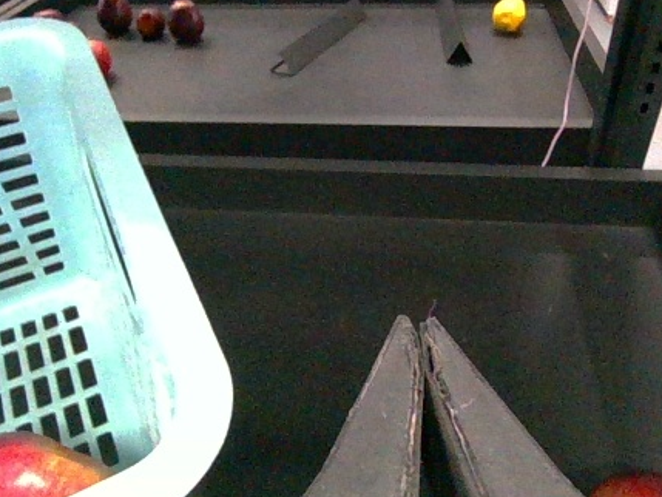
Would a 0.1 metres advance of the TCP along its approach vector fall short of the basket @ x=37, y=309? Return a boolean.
true
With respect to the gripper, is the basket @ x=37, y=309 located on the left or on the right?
That's left.
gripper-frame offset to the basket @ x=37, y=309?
Move 0.235 metres left, 0.207 metres down and 0.252 metres forward.
